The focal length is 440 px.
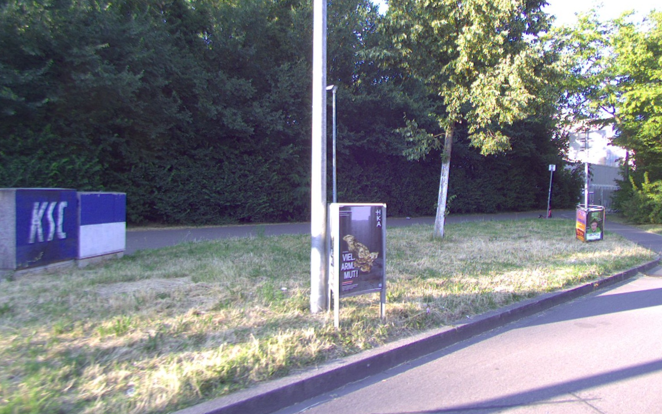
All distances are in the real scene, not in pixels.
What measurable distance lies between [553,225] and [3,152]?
1981 centimetres

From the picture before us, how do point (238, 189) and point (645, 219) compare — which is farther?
point (645, 219)

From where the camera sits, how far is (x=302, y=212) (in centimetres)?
1938

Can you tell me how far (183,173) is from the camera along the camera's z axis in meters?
16.0

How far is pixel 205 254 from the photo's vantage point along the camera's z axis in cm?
830

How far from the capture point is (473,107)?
1118cm

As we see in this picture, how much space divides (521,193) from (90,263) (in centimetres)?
2903

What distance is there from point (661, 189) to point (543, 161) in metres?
11.5

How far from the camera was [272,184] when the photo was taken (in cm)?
1755

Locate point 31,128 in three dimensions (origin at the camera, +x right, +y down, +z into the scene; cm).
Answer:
(-862, -218, 1303)

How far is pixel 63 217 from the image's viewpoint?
23.5ft

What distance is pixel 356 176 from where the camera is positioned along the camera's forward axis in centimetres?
2086

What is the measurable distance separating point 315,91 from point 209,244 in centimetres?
592

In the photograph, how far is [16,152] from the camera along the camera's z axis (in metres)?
13.0

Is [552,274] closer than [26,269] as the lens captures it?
No

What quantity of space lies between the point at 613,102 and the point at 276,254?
69.8 ft

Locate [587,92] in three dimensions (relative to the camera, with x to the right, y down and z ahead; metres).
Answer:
(14.75, -6.35, 24.39)

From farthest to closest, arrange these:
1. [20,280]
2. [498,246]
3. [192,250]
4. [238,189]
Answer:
[238,189] → [498,246] → [192,250] → [20,280]

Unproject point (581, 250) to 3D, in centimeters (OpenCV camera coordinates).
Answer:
(585, 99, 998)

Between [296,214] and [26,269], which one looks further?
[296,214]

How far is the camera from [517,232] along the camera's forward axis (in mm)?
13899

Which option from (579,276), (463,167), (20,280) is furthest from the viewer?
(463,167)

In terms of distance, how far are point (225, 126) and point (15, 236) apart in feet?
35.0
